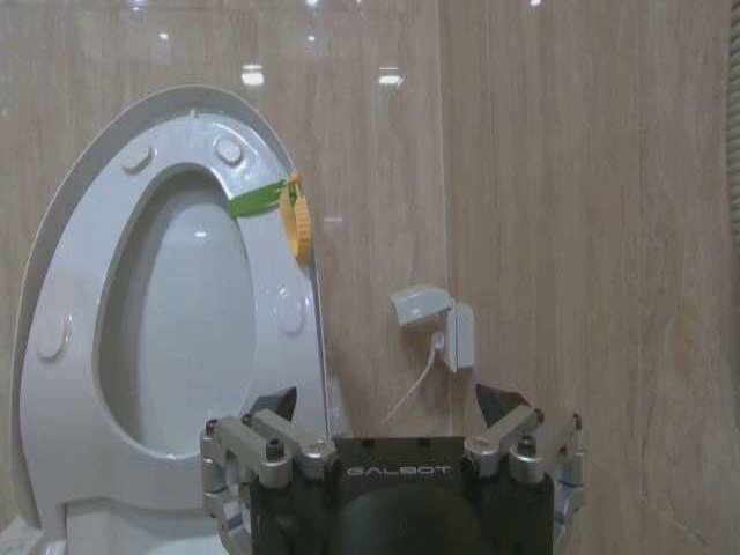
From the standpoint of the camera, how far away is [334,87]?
0.803 meters

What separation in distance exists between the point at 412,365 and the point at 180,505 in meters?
0.470

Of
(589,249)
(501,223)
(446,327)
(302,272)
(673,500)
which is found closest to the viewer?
(673,500)

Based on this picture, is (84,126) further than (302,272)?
Yes

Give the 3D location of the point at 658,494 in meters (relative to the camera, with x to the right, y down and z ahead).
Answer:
(0.235, 0.133, 0.306)

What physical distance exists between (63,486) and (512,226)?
0.603 m

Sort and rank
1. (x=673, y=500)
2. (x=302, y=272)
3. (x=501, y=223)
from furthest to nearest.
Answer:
(x=501, y=223) > (x=302, y=272) > (x=673, y=500)

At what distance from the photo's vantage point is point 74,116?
73.7 centimetres

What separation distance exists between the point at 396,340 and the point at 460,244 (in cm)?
19.8

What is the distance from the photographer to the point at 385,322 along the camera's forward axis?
78.2cm

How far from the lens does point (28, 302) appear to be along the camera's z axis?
46.2cm

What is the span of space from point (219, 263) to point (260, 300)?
4.60 inches

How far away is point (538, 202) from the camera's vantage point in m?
0.472

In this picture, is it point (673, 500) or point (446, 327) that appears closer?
point (673, 500)

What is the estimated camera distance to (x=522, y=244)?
1.692 feet

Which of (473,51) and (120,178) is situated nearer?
(120,178)

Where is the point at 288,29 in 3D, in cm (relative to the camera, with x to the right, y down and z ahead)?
(-18.5, -40.3, 79.7)

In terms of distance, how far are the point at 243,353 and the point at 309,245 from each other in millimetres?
166

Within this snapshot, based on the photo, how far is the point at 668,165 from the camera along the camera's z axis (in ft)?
0.939

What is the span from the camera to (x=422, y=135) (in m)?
0.808

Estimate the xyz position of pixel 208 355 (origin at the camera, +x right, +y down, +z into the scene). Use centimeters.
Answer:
(-23.5, 7.9, 52.6)

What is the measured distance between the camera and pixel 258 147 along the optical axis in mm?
541

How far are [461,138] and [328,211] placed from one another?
0.949ft
